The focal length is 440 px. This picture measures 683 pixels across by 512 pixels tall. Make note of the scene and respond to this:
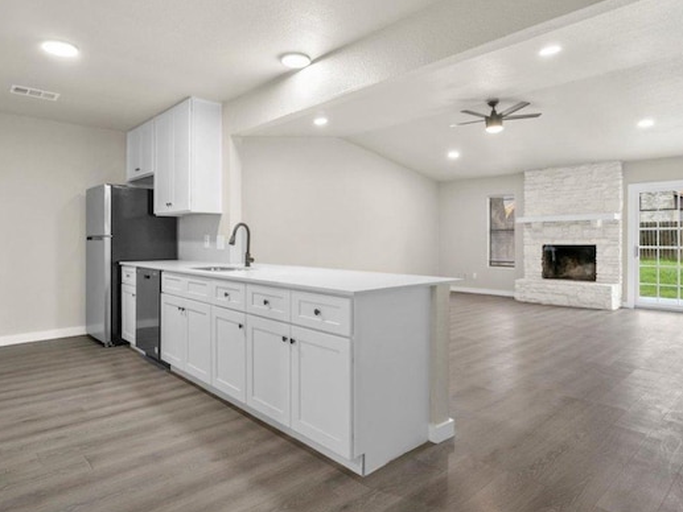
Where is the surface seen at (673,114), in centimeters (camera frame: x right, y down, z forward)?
(392, -168, 516)

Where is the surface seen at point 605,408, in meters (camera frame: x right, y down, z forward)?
(1.72, 0.99, 2.83)

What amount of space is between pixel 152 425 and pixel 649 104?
5.87 m

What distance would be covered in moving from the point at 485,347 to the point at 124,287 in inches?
144

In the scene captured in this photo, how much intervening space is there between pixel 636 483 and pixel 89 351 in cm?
437

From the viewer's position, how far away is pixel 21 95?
3.91 m

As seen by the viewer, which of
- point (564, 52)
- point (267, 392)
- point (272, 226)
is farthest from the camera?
point (272, 226)

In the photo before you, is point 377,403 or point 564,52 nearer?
point 377,403

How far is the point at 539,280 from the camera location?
25.4 feet

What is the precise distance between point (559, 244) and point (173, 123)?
21.5ft

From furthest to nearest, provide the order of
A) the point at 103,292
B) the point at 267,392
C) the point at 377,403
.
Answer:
the point at 103,292 → the point at 267,392 → the point at 377,403

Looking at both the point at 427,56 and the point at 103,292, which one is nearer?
the point at 427,56

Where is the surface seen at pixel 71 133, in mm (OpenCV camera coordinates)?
(-2958, -1340, 4822)

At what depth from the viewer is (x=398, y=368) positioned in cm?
214

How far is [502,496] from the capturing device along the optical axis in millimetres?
1858

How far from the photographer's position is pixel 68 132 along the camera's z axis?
4803mm

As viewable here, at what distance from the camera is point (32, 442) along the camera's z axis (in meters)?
2.35

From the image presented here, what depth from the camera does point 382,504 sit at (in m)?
1.79

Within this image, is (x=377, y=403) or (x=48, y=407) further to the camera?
(x=48, y=407)

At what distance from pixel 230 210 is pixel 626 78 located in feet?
13.6

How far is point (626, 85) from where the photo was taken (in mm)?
4547

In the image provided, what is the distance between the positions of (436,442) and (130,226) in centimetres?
365

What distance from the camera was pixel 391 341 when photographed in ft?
6.93
